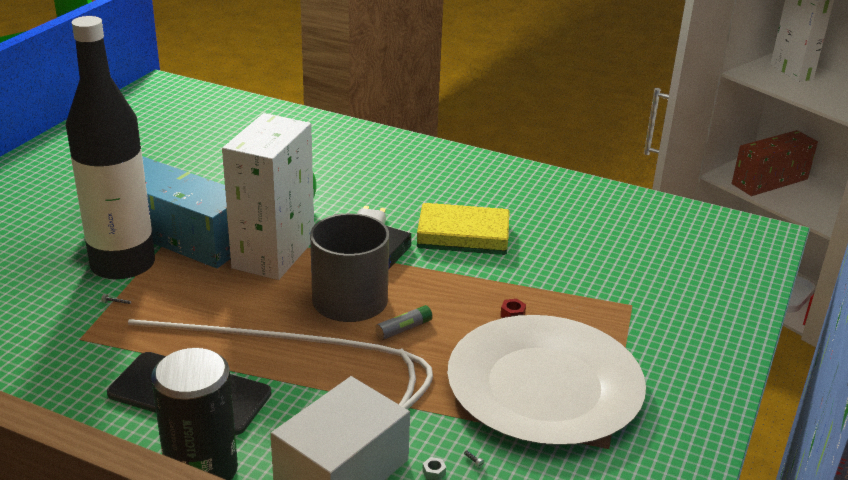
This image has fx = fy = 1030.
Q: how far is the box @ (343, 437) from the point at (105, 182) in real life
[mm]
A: about 431 millimeters
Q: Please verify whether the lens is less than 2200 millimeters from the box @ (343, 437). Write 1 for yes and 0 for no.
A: 1
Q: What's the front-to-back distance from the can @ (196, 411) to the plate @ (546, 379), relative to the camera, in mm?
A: about 201 millimeters
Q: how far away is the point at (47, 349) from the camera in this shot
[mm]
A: about 1094 millimeters
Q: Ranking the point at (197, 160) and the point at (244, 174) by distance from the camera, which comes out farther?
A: the point at (197, 160)
